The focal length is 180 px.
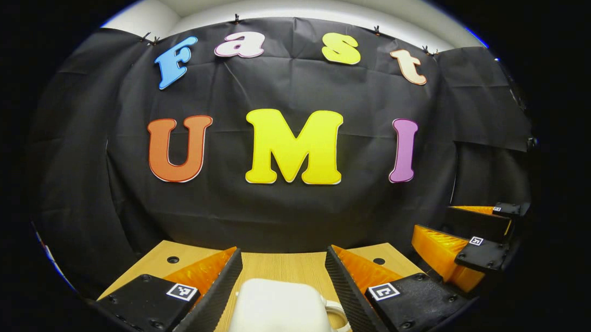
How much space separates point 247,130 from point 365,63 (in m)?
0.61

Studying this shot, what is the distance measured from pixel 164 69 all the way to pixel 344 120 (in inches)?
33.54

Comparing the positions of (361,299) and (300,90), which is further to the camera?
(300,90)

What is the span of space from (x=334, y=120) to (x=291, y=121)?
6.01 inches

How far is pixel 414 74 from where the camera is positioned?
58.9cm

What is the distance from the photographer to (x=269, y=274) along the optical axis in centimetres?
46.6

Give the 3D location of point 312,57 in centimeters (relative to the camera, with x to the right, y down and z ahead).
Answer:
(7.5, -49.8, 56.4)

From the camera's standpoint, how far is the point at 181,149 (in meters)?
0.53

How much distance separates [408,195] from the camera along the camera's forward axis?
2.100 feet

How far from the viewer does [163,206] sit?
520 mm

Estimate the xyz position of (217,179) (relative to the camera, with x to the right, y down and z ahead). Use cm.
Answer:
(-26.9, 5.0, 54.8)

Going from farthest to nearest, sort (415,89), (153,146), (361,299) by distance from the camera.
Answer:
(415,89), (153,146), (361,299)

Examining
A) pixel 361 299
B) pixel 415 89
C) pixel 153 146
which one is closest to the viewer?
pixel 361 299

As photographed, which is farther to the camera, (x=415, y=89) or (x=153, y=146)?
(x=415, y=89)

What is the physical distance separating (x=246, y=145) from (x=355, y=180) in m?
0.41

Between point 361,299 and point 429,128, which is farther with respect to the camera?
point 429,128

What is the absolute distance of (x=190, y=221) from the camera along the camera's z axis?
1.774ft

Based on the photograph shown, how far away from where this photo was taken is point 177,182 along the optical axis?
1.738ft

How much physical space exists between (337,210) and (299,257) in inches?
10.08

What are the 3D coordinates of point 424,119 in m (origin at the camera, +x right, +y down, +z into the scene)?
(0.615, -0.262, 0.622)

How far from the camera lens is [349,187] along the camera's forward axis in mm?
604

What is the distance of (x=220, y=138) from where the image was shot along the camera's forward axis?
0.55 meters

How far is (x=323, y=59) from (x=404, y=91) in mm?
396
